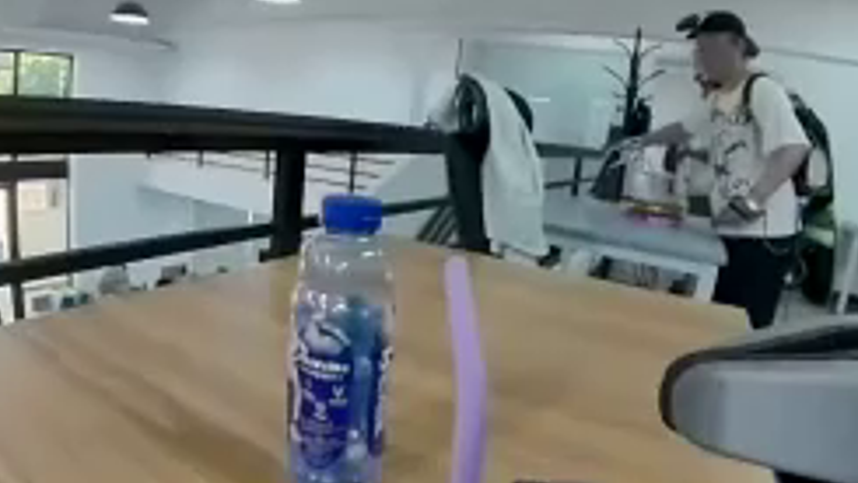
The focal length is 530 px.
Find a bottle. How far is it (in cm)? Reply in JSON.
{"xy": [348, 306], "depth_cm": 33.3}
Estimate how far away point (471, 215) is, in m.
1.254
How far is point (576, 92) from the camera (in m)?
5.143
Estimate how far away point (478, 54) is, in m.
5.525
